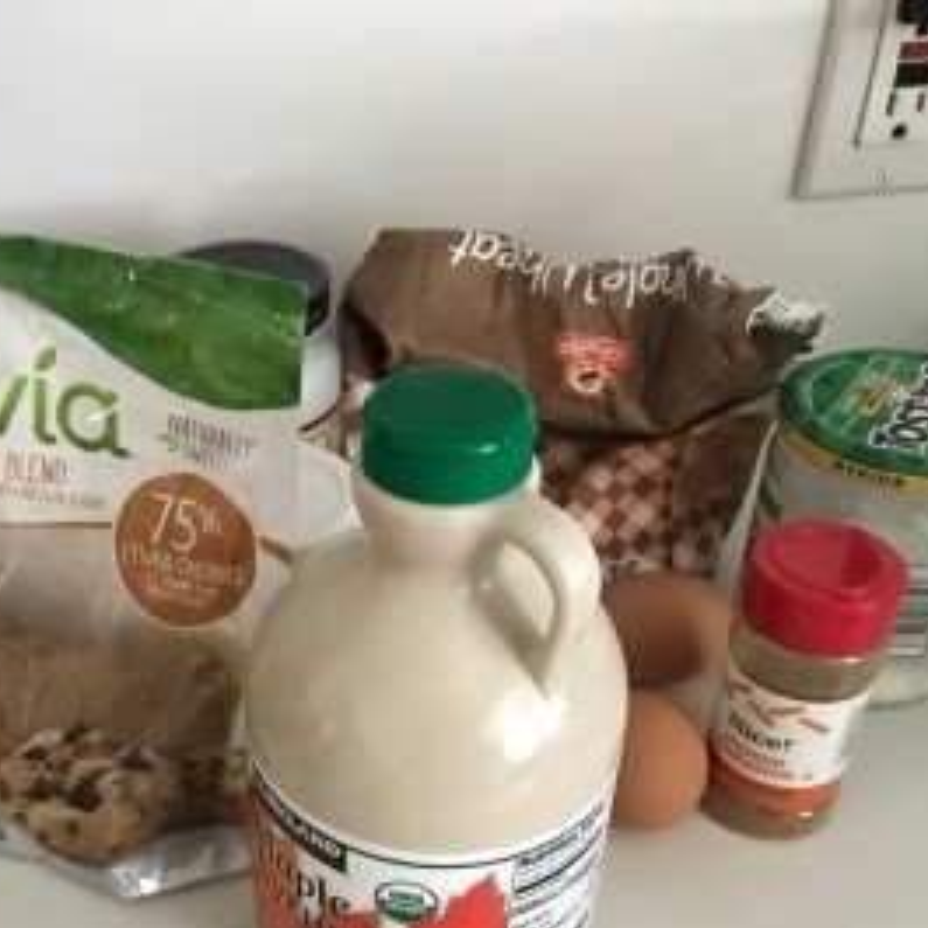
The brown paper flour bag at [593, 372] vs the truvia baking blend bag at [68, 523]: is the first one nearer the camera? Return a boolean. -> False
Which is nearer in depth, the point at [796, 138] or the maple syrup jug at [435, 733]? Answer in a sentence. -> The maple syrup jug at [435, 733] is the nearer one.
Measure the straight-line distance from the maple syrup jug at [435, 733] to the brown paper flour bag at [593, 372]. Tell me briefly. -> Just about 24.7 cm.
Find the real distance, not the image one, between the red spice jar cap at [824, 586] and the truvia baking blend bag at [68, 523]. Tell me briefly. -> Around 23.7 cm.
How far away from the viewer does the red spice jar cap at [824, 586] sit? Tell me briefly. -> About 75.0 cm.
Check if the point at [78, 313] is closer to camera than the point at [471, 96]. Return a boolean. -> True
